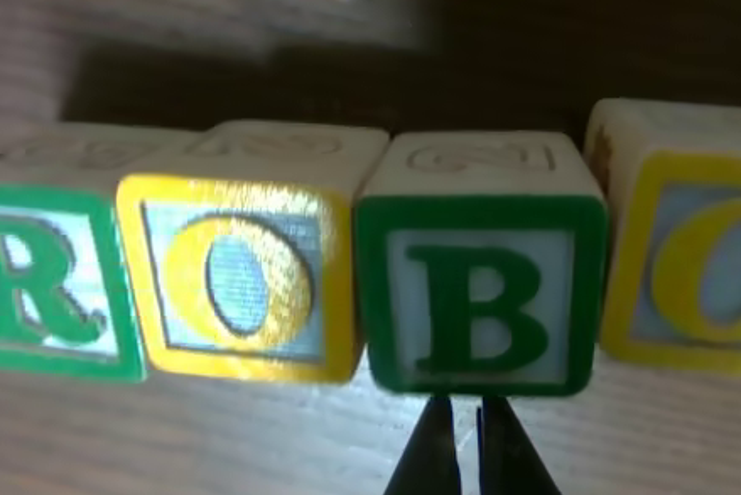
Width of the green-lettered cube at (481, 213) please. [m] 0.030 m
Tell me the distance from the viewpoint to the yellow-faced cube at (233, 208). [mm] 67 mm
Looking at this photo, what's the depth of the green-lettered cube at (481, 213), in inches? 2.5 in
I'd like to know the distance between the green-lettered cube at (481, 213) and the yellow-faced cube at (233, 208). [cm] 3.0 cm
